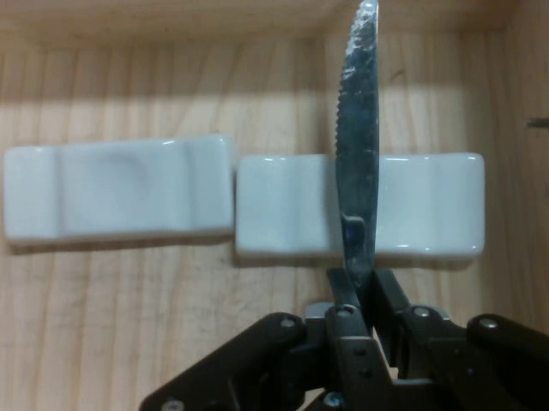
As far as I can tell, point x=226, y=356 is 116 millimetres from the camera.
The direct distance between point x=427, y=61 and point x=123, y=44 works out to 156 millimetres.
The actual distance between point x=105, y=282 and point x=515, y=148 is close to 202 millimetres.
Looking through the camera, point x=316, y=145 is about 254 millimetres away.
Point x=515, y=148 appears at a camera distance of 244 millimetres.
Point x=244, y=67 and point x=226, y=356 are 183 millimetres apart.
